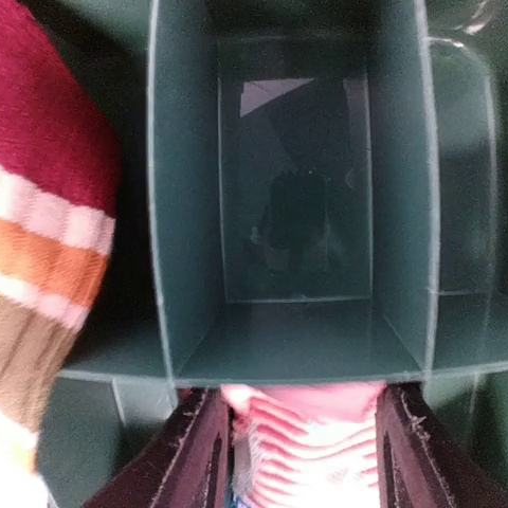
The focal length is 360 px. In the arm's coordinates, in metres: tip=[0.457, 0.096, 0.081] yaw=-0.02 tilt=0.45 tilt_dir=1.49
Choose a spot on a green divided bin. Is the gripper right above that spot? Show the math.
Green divided bin: at (449, 148)
Spot straight below the gripper: (303, 379)
Error right in the picture ≈ 0.059 m
Error up in the picture ≈ 0.064 m
Picture right, in the arm's axes = (cos(yaw), sin(yaw)) = (cos(-0.02), sin(-0.02)) = (1.000, -0.020)
Picture up, in the arm's axes = (-sin(yaw), cos(yaw)) = (0.020, 1.000)
Move = error right × picture right + error up × picture up = 0.059 × (1.000, -0.020) + 0.064 × (0.020, 1.000) = (0.060, 0.063) m
Goal = tip + move = (0.457, 0.096) + (0.060, 0.063) = (0.517, 0.159) m
Length of the move = √(0.060² + 0.063²) = 0.087 m
Lined up (within 0.02 m)? 0.087 ≥ 0.02, so no
